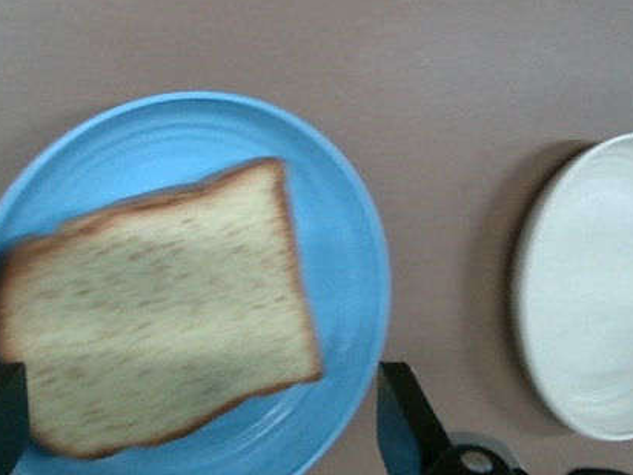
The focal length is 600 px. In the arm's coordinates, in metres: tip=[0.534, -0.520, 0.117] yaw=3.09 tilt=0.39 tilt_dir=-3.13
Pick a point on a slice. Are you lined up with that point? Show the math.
Slice: pixel (149, 315)
Spot straight below the gripper: (129, 280)
Gap right in the picture ≈ 0.008 m
Gap up in the picture ≈ -0.018 m
Picture right, in the arm's axes = (cos(yaw), sin(yaw)) = (cos(3.09), sin(3.09)) = (-0.999, 0.052)
Picture up, in the arm's axes = (-sin(yaw), cos(yaw)) = (-0.052, -0.999)
Move = gap right × picture right + gap up × picture up = 0.008 × (-0.999, 0.052) + (-0.018) × (-0.052, -0.999) = (-0.007, 0.018) m
Goal = tip + move = (0.534, -0.520) + (-0.007, 0.018) = (0.527, -0.502) m
Length of the move = √((-0.007)² + 0.018²) = 0.019 m
Lined up (within 0.02 m)? 0.019 < 0.02, so yes
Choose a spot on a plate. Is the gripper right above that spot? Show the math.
Plate: pixel (621, 282)
Spot straight below the gripper: (129, 280)
Gap right in the picture ≈ 0.345 m
Gap up in the picture ≈ -0.051 m
Picture right, in the arm's axes = (cos(yaw), sin(yaw)) = (cos(3.09), sin(3.09)) = (-0.999, 0.052)
Picture up, in the arm's axes = (-sin(yaw), cos(yaw)) = (-0.052, -0.999)
Move = gap right × picture right + gap up × picture up = 0.345 × (-0.999, 0.052) + (-0.051) × (-0.052, -0.999) = (-0.342, 0.069) m
Goal = tip + move = (0.534, -0.520) + (-0.342, 0.069) = (0.192, -0.451) m
Length of the move = √((-0.342)² + 0.069²) = 0.349 m
Lined up (within 0.02 m)? 0.349 ≥ 0.02, so no
